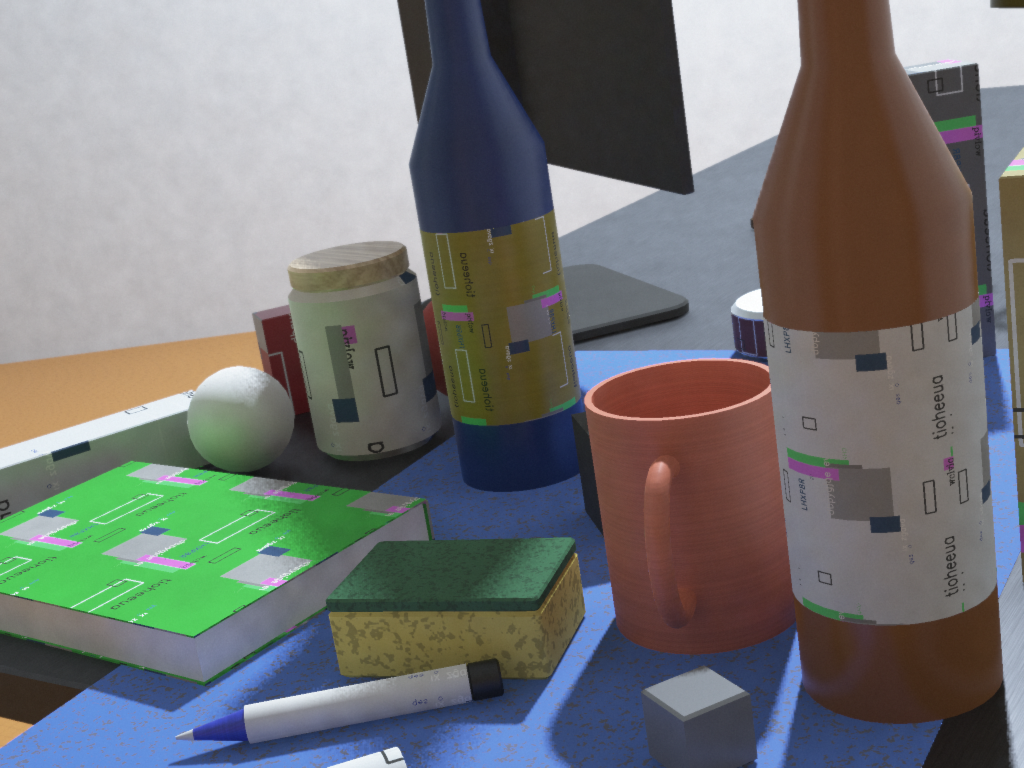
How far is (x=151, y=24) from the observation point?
4.103m

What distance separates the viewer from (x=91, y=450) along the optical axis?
0.924 meters

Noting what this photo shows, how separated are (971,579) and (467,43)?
40.5 centimetres

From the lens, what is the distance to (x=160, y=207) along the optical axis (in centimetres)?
425.4

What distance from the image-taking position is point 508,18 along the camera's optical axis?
1133mm

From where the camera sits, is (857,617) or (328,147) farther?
(328,147)

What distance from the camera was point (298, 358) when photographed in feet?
3.416

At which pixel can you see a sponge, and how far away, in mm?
[458,606], 617 mm

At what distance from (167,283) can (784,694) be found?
12.877 ft

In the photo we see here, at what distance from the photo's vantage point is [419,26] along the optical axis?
137.4cm

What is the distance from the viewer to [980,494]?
53.0cm

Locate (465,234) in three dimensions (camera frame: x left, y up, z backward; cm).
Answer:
(2.5, 8.0, -79.6)

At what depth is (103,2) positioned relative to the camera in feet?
13.438

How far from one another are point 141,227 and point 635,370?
381.0 centimetres

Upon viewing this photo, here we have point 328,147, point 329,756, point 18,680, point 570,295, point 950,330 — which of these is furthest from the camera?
point 328,147

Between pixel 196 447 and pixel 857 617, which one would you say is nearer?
pixel 857 617

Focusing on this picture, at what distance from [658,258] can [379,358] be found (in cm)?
51.3

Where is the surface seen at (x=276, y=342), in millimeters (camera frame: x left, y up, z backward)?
(164, 29, -1033)

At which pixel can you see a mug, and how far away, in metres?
(704,499), 0.598 metres
